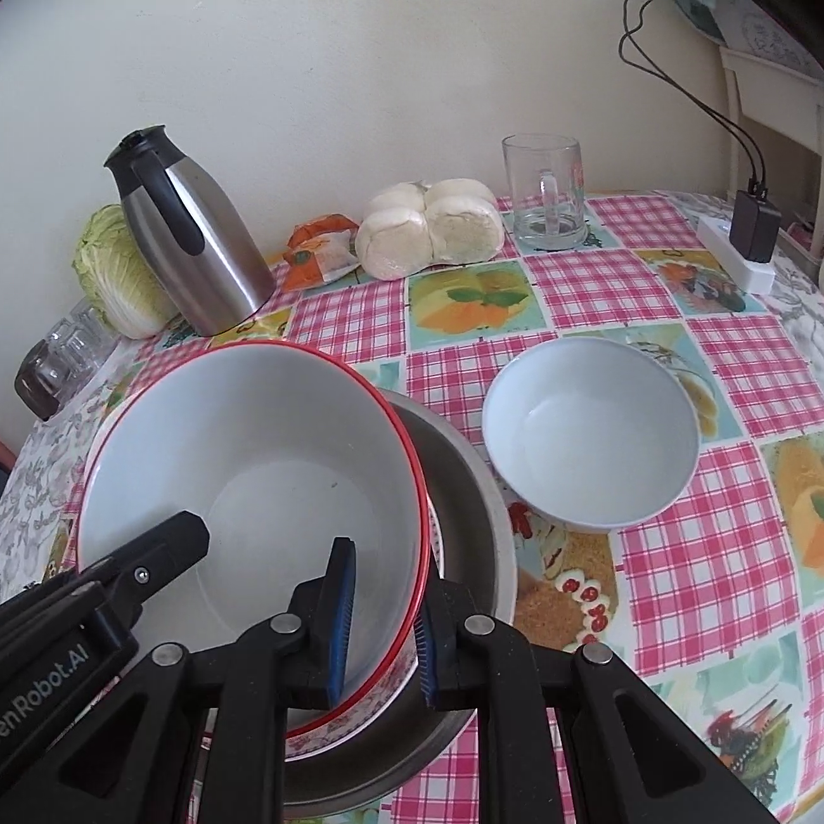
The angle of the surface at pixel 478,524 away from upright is 67°.
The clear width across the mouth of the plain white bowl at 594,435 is 10.3 centimeters.
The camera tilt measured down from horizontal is 49°.
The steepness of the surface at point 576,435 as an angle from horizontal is 7°.
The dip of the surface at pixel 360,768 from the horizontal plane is 21°.
